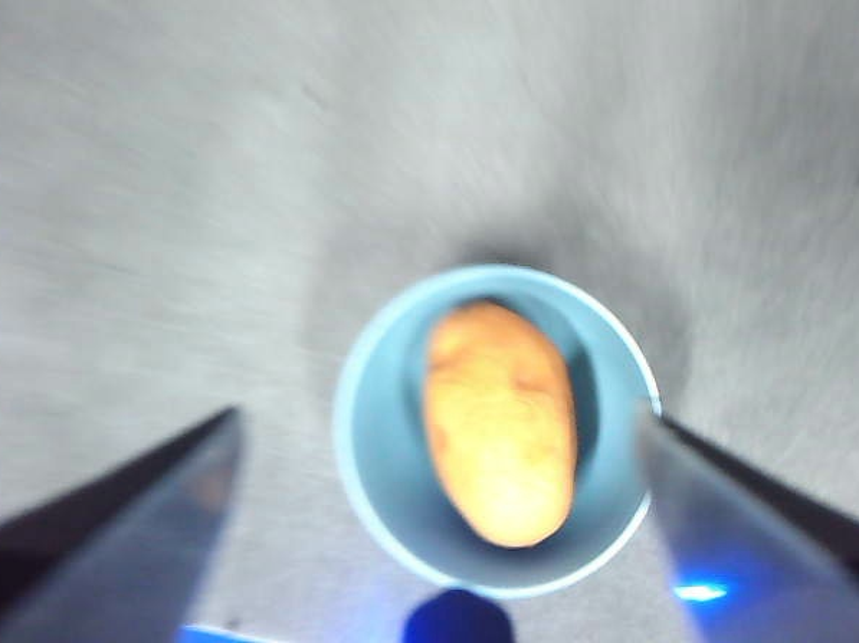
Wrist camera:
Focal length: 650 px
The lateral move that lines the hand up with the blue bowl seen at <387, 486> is one inch left.
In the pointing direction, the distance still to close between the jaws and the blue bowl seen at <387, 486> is four inches.
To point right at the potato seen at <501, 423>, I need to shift one inch right and two inches down.
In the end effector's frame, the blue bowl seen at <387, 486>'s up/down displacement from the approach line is four inches down.
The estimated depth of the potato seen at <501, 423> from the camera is nine inches.
